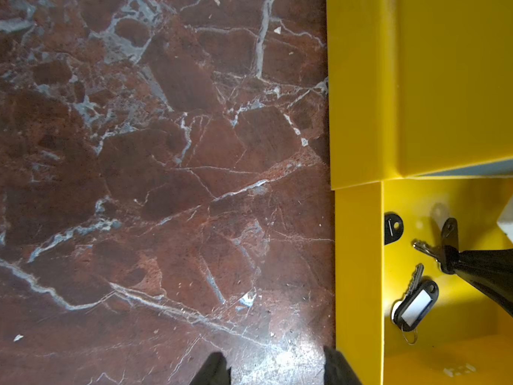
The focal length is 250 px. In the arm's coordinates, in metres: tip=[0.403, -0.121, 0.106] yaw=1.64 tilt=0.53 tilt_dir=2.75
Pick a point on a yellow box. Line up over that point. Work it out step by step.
Yellow box: pixel (474, 367)
Spot straight below the gripper: (243, 296)
Offset right in the picture ≈ 0.181 m
Offset up in the picture ≈ -0.059 m
Picture right, in the arm's axes = (cos(yaw), sin(yaw)) = (cos(1.64), sin(1.64)) = (-0.069, 0.998)
Picture up, in the arm's axes = (-sin(yaw), cos(yaw)) = (-0.998, -0.069)
Move = offset right * picture right + offset up * picture up = 0.181 * (-0.069, 0.998) + (-0.059) * (-0.998, -0.069) = (0.046, 0.185) m
Target = tip + move = (0.403, -0.121) + (0.046, 0.185) = (0.449, 0.064) m
Length of the move = sqrt(0.046^2 + 0.185^2) = 0.191 m
Already lined up (within 0.02 m)? 0.191 >= 0.02, so no
